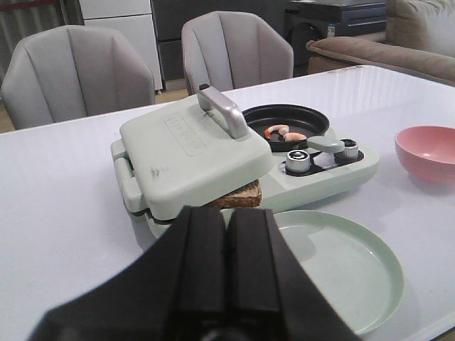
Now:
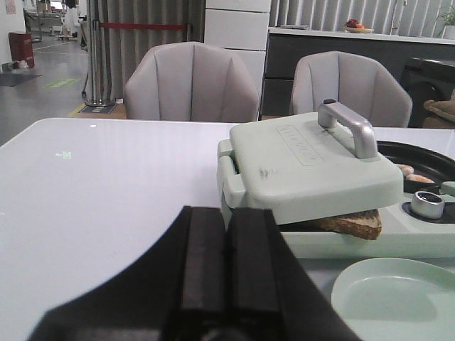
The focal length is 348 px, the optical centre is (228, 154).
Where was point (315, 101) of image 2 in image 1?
[207, 65]
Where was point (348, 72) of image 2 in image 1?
[232, 30]
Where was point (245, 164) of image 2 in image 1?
[137, 166]
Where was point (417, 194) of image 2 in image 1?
[289, 154]
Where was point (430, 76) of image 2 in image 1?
[307, 16]
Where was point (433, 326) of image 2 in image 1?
[313, 261]
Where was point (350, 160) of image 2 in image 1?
[228, 141]
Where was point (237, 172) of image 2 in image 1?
[133, 173]
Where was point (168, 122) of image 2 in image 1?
[57, 124]
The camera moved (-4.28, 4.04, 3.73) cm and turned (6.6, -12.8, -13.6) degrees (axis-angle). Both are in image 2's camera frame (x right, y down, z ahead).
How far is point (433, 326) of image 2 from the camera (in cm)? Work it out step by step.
In image 1: (313, 261)
Lens distortion: small
Corrected for the turn = (313, 261) rotated by (-6.6, 12.8, 13.6) degrees = (370, 347)
Shift in x = 370 - 433 = -63 px
Pixels from centre = 370 - 228 = 142 px
Depth = (focal length * move right - pixels from centre * move ahead) / shift = (348 * (-4.28) - 142 * 3.73) / (-63) = (-1489.44 - 529.66) / (-63) = -2019.1 / (-63) = 32.0 cm
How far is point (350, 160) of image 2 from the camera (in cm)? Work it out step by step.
In image 1: (228, 141)
Lens distortion: small
Corrected for the turn = (228, 141) rotated by (-6.6, 12.8, 13.6) degrees = (305, 191)
Shift in x = 305 - 350 = -45 px
Pixels from centre = 305 - 228 = 77 px
Depth = (focal length * move right - pixels from centre * move ahead) / shift = (348 * (-4.28) - 77 * 3.73) / (-45) = (-1489.44 - 287.21) / (-45) = -1776.65 / (-45) = 39.5 cm
